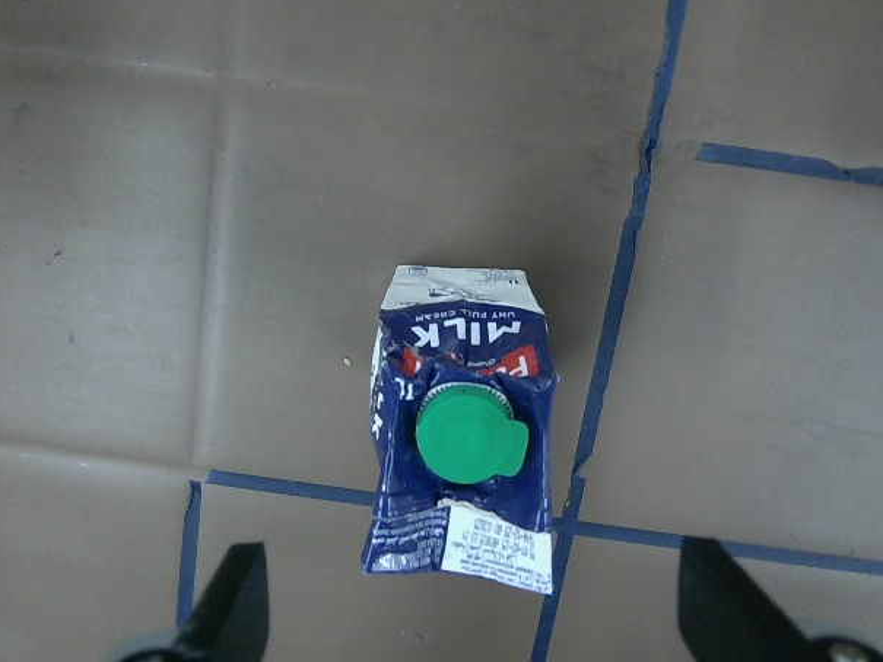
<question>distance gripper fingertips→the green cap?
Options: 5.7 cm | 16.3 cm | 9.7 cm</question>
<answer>5.7 cm</answer>
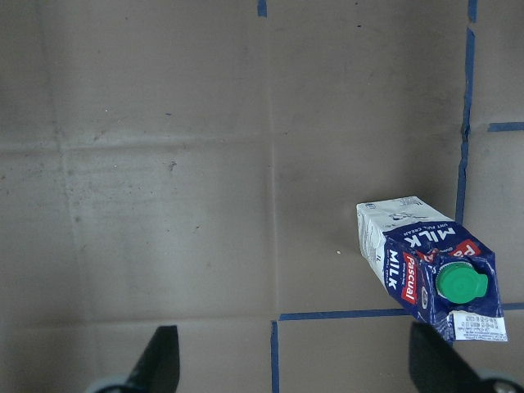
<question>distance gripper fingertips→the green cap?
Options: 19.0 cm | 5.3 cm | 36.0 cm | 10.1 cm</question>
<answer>19.0 cm</answer>
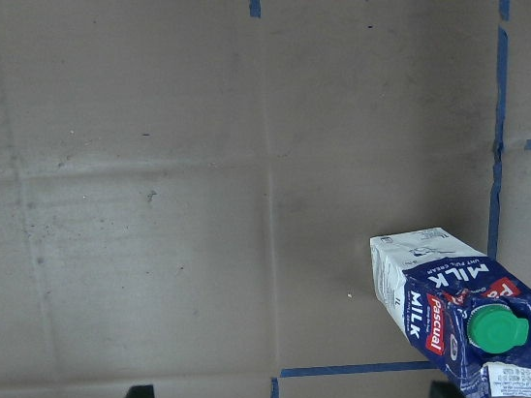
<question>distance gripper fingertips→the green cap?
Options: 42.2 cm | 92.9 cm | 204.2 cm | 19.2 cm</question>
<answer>19.2 cm</answer>
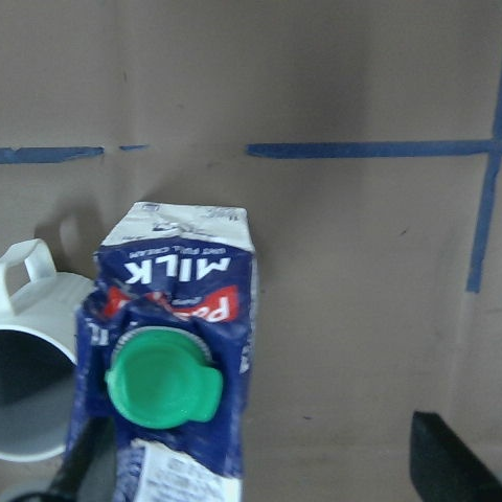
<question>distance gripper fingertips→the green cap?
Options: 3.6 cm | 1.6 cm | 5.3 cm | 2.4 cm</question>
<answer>3.6 cm</answer>
